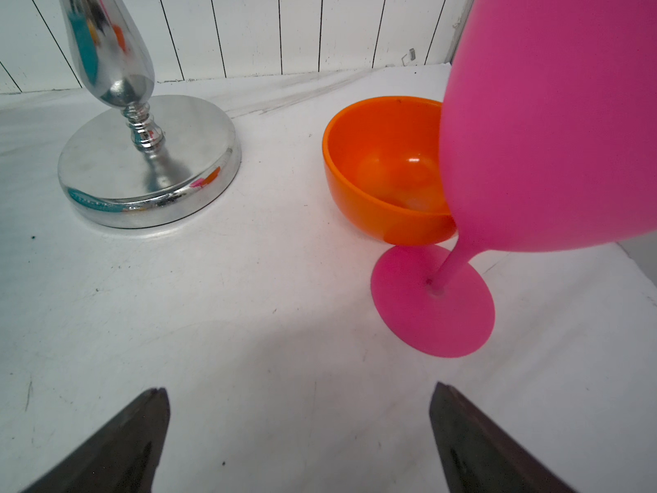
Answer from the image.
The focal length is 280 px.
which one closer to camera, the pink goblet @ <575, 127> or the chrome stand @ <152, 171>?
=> The pink goblet is nearer the lens.
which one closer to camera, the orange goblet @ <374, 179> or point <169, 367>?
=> Point <169, 367> is nearer the lens.
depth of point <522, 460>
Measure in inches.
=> About 2.6 inches from the camera.
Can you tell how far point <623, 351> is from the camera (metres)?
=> The depth is 0.178 metres.
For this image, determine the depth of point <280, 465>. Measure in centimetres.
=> The depth is 12.7 centimetres.
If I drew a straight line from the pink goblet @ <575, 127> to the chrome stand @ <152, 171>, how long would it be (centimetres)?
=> Approximately 23.4 centimetres.
